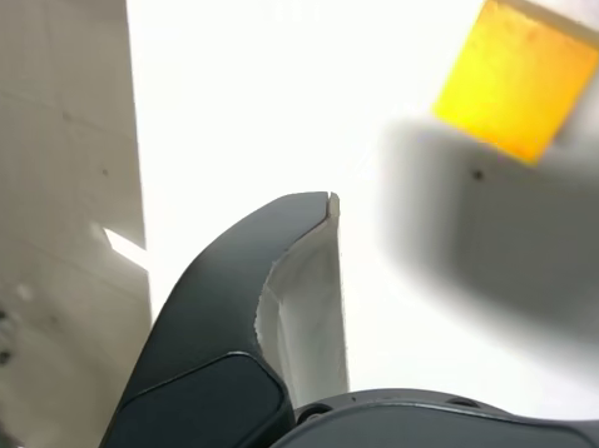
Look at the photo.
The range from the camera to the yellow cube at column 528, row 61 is 15.2 cm.
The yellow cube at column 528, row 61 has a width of 3.9 cm.
